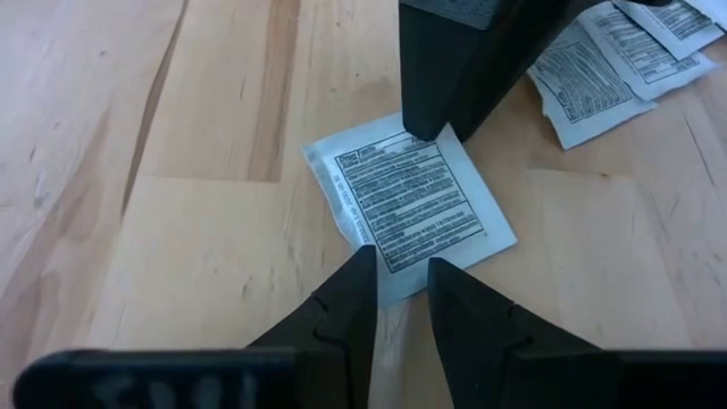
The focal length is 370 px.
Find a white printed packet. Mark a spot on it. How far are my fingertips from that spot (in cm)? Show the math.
Where the fingertips would meet: pixel (400, 272), depth: about 11.0 cm
White printed packet: pixel (412, 203), depth: about 11.9 cm
Ahead = object depth - fingertip depth = 11.9 - 11.0 = 0.9 cm
Right of the fingertips: about 0.5 cm
Down from the fingertips: about -2.0 cm
Distance = sqrt(ahead^2 + right^2 + down^2) = sqrt(0.9^2 + 0.5^2 + (-2.0)^2) = 2.2 cm
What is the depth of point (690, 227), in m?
0.13
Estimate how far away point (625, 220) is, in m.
0.13
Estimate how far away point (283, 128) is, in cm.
12.5
